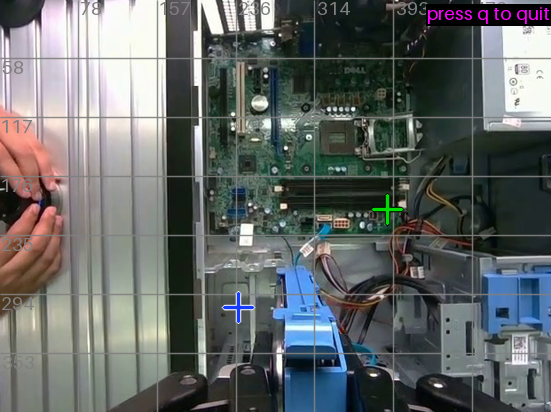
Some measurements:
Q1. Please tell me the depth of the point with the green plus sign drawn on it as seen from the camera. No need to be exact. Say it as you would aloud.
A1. forty-three centimetres

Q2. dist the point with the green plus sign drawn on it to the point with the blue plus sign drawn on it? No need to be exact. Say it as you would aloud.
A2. twenty-two centimetres

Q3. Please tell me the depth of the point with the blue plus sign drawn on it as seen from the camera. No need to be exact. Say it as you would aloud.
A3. forty-four centimetres

